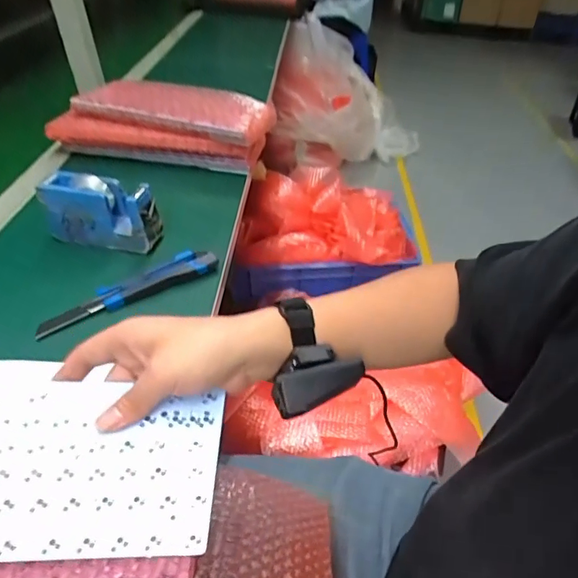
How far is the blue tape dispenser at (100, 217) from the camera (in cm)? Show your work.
Edges: (38, 200), (161, 219)
Real span across the line of sight ~ 16.2 cm
Apparent span = sqrt((161 - 38)**2 + (219 - 200)**2) = 124 px
Focal length ~ 460 px
Depth = focal length * real span / apparent span = 460 * 16.2 / 124 = 60.1 cm
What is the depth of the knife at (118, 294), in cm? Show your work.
Edges: (38, 326), (216, 256)
Real span across the line of sight ~ 22.5 cm
Apparent span = sqrt((216 - 38)**2 + (326 - 256)**2) = 191 px
Depth = focal length * real span / apparent span = 460 * 22.5 / 191 = 54.2 cm
